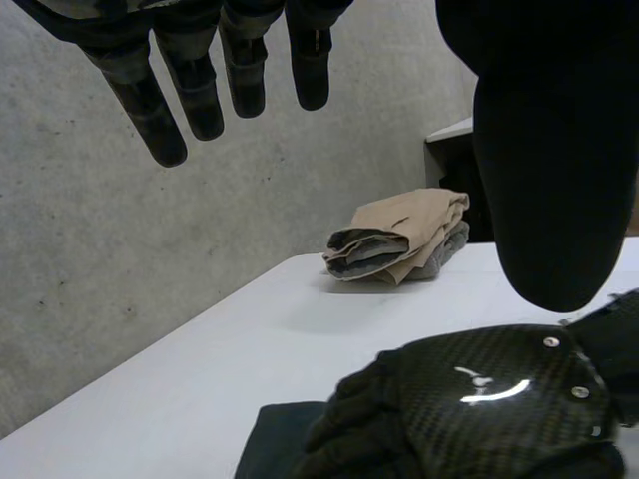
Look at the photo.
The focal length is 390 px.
The range from the camera to the cloth located at [393, 234] is 57.6 cm.
